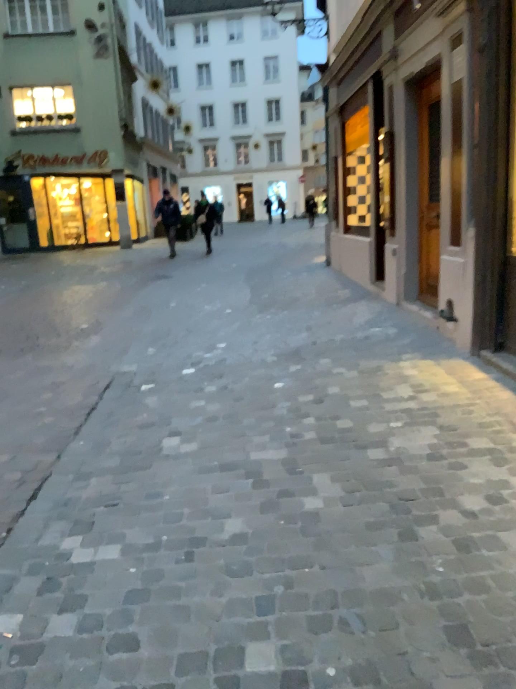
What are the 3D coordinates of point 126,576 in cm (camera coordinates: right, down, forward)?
(-47, 86, 208)

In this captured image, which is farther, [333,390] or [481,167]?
[481,167]

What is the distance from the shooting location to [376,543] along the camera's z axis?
2.13 m

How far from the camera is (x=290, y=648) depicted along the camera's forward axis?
1.67 metres

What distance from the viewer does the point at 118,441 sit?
328cm

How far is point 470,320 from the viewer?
4375 millimetres

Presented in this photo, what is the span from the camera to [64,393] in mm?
4109

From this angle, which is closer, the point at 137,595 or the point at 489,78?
the point at 137,595

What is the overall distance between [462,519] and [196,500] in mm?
1115

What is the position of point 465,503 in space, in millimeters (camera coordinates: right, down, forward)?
(847, 676, 2340)

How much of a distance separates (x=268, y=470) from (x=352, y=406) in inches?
36.2

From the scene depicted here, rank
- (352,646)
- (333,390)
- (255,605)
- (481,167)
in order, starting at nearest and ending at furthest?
(352,646)
(255,605)
(333,390)
(481,167)

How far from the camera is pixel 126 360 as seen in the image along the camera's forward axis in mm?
4824

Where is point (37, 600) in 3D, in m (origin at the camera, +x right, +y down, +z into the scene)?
(-0.76, 0.91, 1.98)

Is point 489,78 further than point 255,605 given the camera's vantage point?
Yes

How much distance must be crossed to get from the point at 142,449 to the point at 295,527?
1172 mm

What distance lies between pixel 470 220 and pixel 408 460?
7.48 ft

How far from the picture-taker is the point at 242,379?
4.19m

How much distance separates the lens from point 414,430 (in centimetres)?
308

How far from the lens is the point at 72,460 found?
10.1 feet

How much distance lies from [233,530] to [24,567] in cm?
80

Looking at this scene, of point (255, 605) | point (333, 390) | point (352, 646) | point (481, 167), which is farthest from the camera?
point (481, 167)

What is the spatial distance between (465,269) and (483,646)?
3.20 metres
